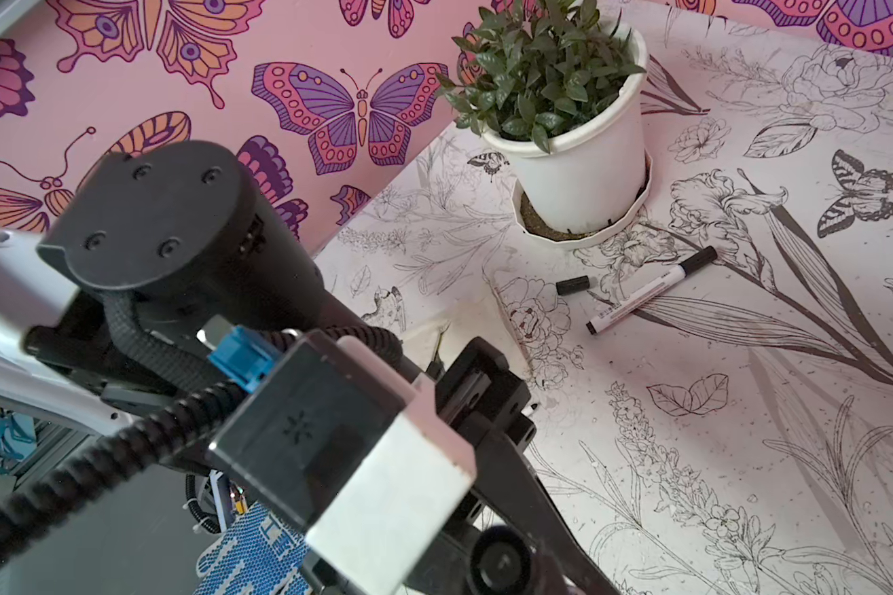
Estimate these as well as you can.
Q1. When the capped-looking pen at 647,295 is dragged toward the photo's centre, which side of it leads, right or left? Return JSON.
A1. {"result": "left"}

Q2. After giving the photo a quarter turn to the right, is the gripper above or below the capped-looking pen at 647,295? Return JSON.
A2. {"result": "above"}

Q3. If the loose cap at 572,284 were slid left in the camera's view with the gripper held still, would the two get closer? Return JSON.
A3. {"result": "yes"}

